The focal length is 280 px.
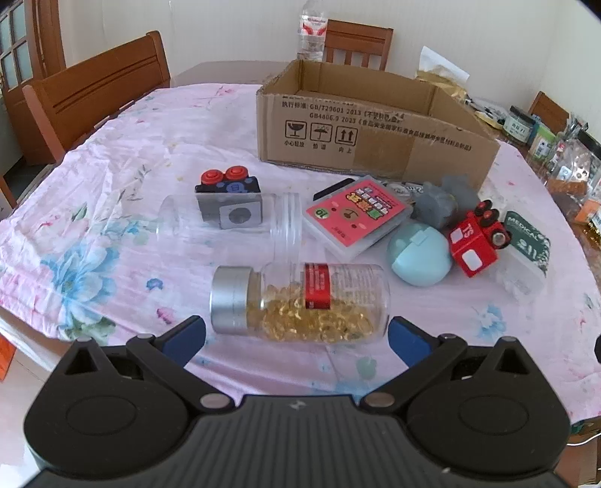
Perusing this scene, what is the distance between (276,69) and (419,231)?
1.976 ft

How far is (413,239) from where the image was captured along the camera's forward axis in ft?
0.639

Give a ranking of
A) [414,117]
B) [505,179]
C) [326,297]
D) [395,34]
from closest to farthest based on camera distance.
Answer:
[326,297], [414,117], [505,179], [395,34]

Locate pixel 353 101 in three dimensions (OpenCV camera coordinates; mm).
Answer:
(94, -254, 416)

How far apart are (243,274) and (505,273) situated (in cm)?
20.3

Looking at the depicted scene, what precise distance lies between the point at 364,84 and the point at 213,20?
1.188 m

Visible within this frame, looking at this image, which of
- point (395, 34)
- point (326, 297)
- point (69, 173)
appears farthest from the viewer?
point (395, 34)

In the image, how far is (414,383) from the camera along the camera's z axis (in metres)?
0.065

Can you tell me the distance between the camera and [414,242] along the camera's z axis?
0.631 feet

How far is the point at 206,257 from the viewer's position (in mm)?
197

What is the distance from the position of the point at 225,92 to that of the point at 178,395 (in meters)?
0.495

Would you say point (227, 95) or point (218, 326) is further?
point (227, 95)

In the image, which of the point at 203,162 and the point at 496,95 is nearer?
the point at 203,162

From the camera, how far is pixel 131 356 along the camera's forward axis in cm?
7.7

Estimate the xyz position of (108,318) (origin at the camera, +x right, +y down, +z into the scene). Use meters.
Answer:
(-0.128, 0.044, 0.154)

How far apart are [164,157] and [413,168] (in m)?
0.269

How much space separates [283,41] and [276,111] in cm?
123.4

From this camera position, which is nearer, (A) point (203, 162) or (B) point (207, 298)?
(B) point (207, 298)

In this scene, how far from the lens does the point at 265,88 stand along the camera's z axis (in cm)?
24.0

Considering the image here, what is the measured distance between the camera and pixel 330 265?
0.147 metres

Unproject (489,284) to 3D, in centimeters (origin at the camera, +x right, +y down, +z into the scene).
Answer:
(16.5, 2.7, 19.8)

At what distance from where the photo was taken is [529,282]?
0.169 metres

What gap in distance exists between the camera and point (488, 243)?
168 mm
